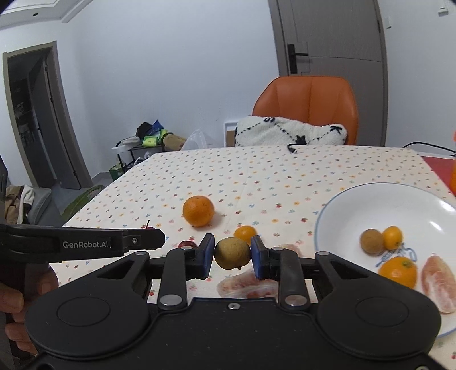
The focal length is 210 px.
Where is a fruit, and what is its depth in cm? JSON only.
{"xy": [231, 252], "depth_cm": 12.2}
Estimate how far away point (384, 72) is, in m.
1.143
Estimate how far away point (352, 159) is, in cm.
38.3
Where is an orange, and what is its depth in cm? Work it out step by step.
Pixel: (198, 211)
Edge pixels: (182, 213), (214, 209)
Span in the image = √((214 − 182)² + (213 − 209)²) = 32 px
Actual span ≈ 4.1 cm
Distance = focal length × actual span / span in the image = 210 × 4.1 / 32 = 26.9 cm
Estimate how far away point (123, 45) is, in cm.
151.3
